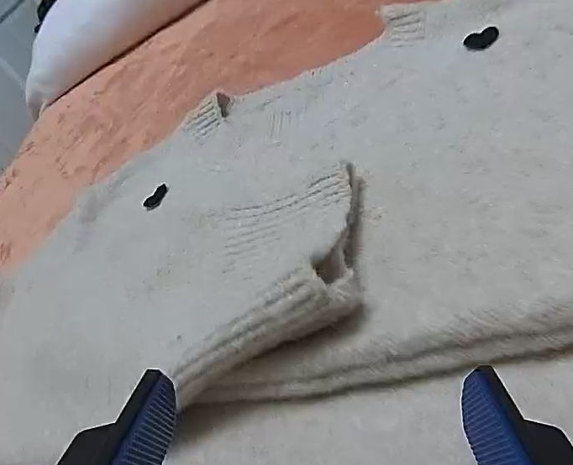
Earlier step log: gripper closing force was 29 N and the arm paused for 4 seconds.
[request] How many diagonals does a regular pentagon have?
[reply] A regular pentagon has five diagonals.
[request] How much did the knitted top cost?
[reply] The photo can't tell.
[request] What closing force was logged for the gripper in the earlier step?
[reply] The logged closing force was 29 N.
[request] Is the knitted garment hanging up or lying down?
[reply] It is lying down, spread out on a surface.
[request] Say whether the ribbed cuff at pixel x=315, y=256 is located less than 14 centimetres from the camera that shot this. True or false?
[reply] false
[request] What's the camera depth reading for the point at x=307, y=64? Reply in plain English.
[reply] The camera is 35.8 centimetres from the point at x=307, y=64.
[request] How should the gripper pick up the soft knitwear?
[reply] Gently, without snagging the knit.
